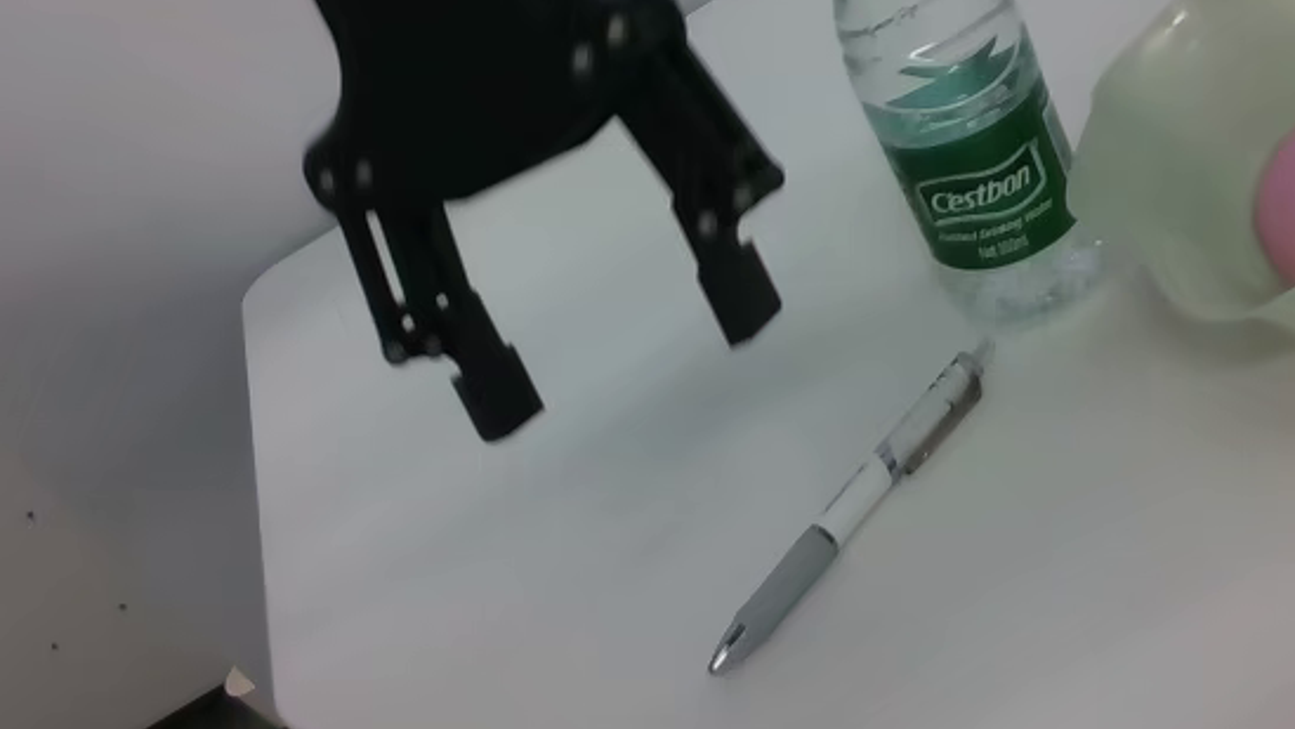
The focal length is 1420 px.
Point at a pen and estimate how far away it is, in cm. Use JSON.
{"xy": [848, 513], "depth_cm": 45.4}
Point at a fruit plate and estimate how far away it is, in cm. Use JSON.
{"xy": [1178, 206], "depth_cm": 47.0}
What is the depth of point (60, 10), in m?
0.751
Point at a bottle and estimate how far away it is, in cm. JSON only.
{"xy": [958, 112], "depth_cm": 45.6}
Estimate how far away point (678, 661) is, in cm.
44.7
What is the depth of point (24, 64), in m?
0.754
